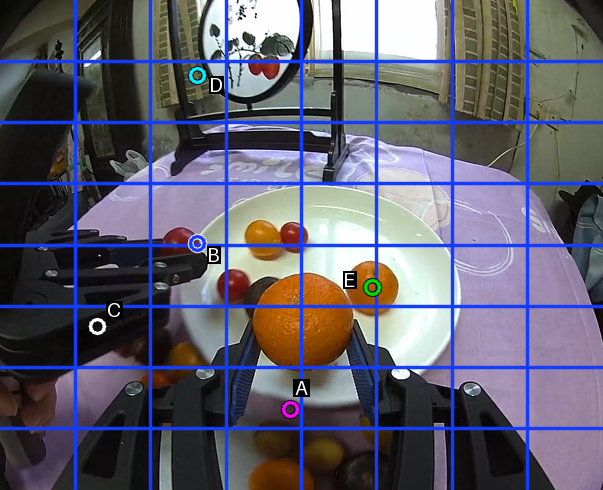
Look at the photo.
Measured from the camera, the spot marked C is 0.059 metres away.
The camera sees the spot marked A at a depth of 0.147 metres.
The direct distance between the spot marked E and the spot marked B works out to 0.135 metres.
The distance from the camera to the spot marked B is 0.165 metres.
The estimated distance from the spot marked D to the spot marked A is 1.259 metres.
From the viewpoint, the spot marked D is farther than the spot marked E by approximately 0.694 metres.
